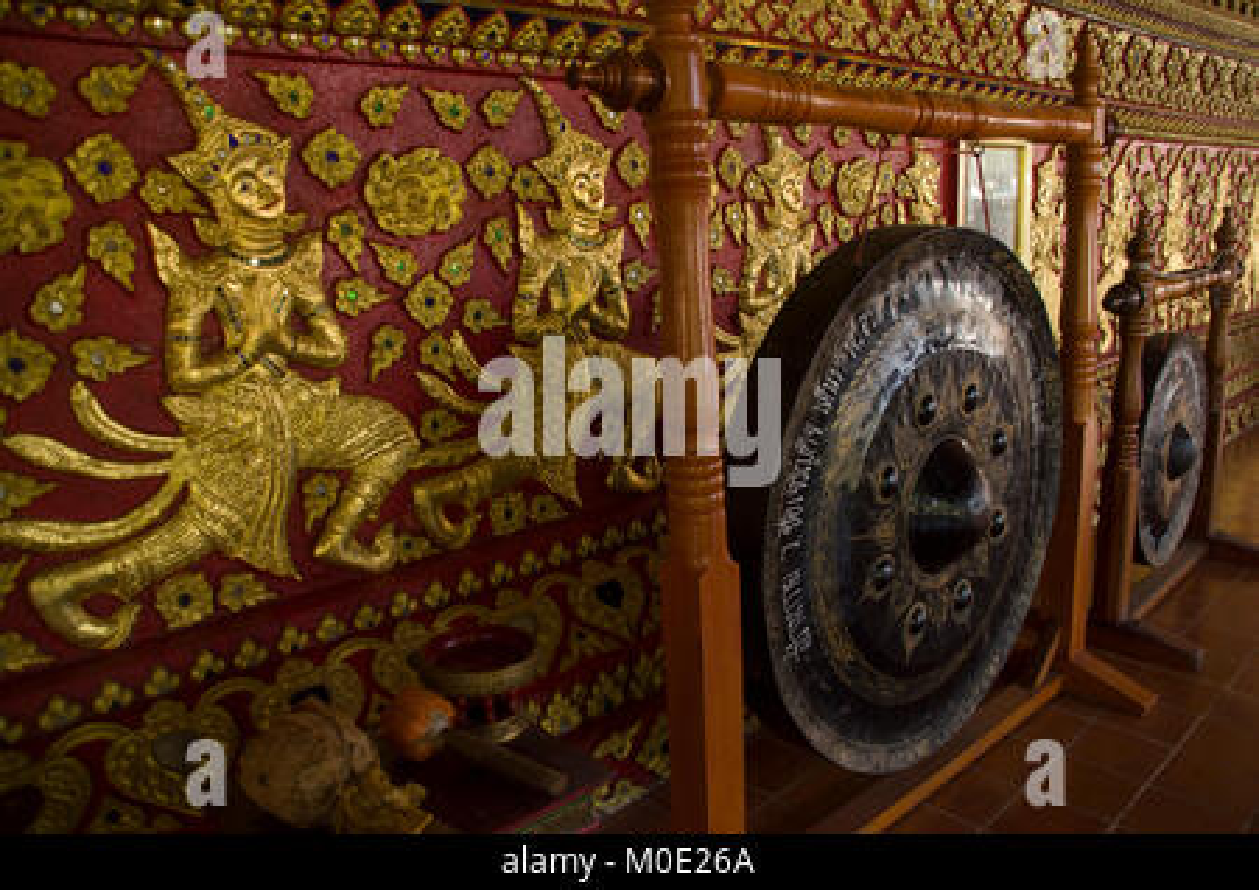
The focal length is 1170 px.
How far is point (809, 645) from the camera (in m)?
2.180
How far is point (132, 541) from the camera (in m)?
1.987
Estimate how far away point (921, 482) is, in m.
2.438
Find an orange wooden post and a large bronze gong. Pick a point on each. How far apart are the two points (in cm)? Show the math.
Orange wooden post: pixel (1081, 415), depth: about 291.8 cm
Large bronze gong: pixel (899, 491), depth: about 235.8 cm
Gap across the image: about 60.5 cm
Depth gap = 291.8 - 235.8 = 56.0 cm
Total distance = sqrt(gap across the image^2 + depth gap^2) = sqrt(60.5^2 + 56.0^2) = 82.4 cm
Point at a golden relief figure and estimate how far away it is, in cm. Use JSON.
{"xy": [549, 309], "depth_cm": 248.8}
